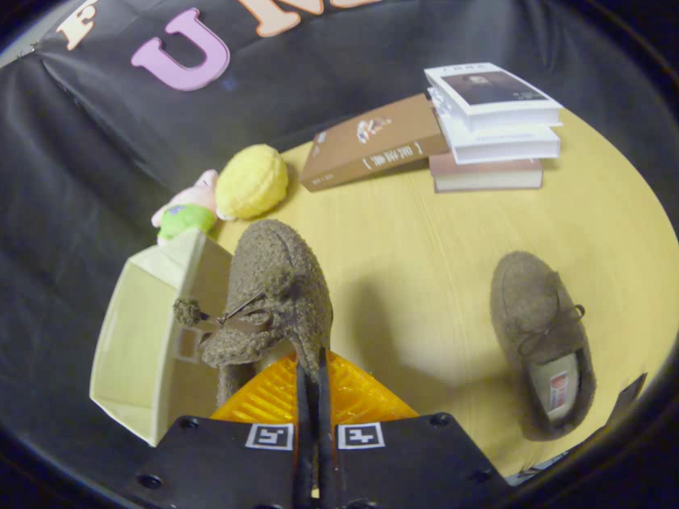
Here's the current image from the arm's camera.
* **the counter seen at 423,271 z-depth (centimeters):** 31.7
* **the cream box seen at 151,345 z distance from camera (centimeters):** 31.7
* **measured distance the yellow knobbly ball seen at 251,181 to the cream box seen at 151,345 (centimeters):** 36.5
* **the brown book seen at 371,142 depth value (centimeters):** 40.5
